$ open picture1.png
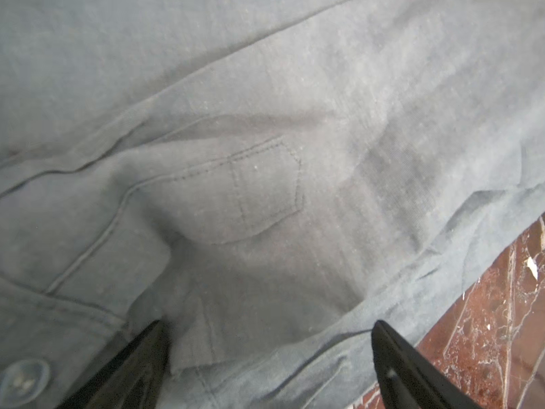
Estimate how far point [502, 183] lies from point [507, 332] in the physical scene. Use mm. My estimate is 161 millimeters.
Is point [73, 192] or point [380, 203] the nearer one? It looks like point [73, 192] is nearer.
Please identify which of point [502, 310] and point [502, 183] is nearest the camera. Point [502, 183] sits closer.
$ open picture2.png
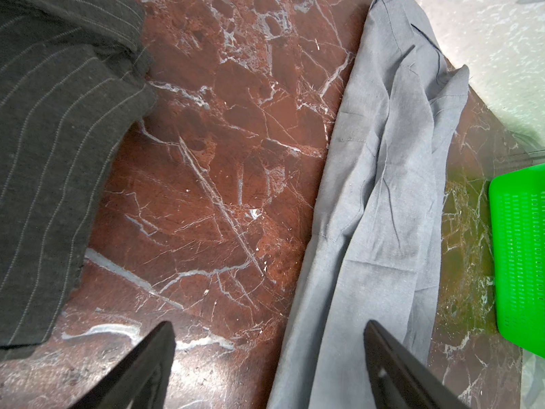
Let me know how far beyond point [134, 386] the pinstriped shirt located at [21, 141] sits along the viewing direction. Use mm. About 36 millimeters further away.
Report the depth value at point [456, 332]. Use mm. Around 398 millimeters.
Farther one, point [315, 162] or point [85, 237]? point [315, 162]
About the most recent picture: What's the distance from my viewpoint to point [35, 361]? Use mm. That's 146 millimeters.
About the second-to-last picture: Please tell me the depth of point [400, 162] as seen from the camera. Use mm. Depth: 111 millimeters.
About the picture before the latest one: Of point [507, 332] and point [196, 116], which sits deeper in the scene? Point [507, 332] lies farther out.
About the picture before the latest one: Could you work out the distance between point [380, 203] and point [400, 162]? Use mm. Somewhere around 22 millimeters.
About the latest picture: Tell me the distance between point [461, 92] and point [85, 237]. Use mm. My estimate is 478 millimeters.
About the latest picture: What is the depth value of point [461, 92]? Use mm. Approximately 347 millimeters.
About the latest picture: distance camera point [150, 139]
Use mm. I'd estimate 183 millimeters.
